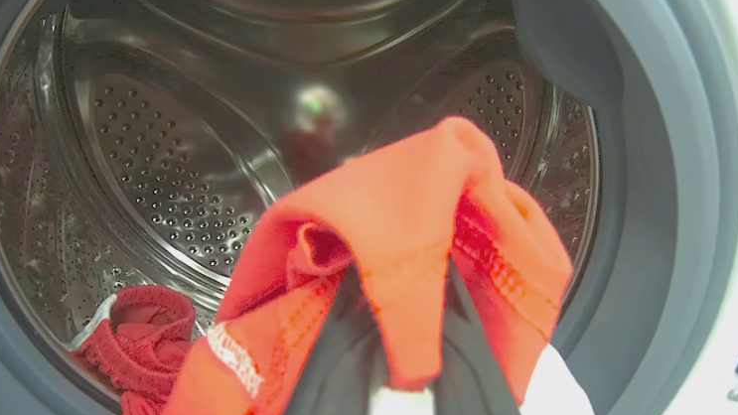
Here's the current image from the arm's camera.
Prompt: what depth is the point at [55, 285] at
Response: about 0.28 m

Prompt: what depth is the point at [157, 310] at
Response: about 0.31 m

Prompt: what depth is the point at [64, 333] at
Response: about 0.27 m

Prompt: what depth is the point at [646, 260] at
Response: about 0.20 m

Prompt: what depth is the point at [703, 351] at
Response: about 0.21 m

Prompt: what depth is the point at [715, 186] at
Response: about 0.17 m

